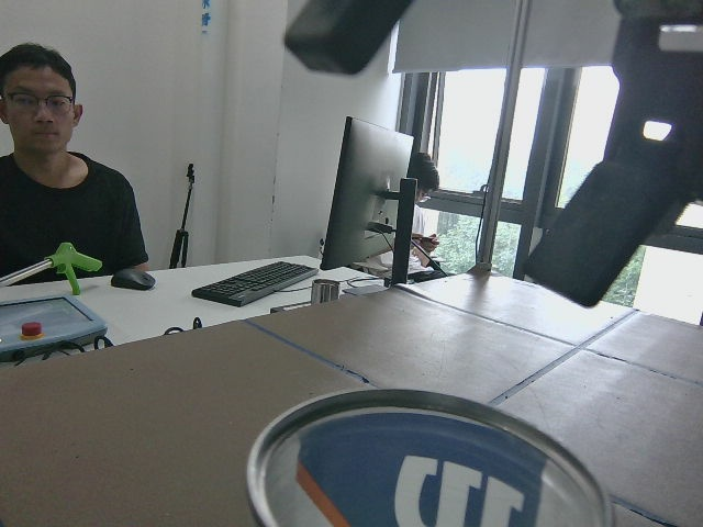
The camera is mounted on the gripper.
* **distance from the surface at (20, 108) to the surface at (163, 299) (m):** 0.595
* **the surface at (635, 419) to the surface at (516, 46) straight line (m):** 1.001
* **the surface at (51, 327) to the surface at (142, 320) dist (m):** 0.184
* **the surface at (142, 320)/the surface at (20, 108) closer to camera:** surface at (142, 320)
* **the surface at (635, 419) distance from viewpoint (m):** 0.619
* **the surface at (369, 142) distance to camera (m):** 1.131
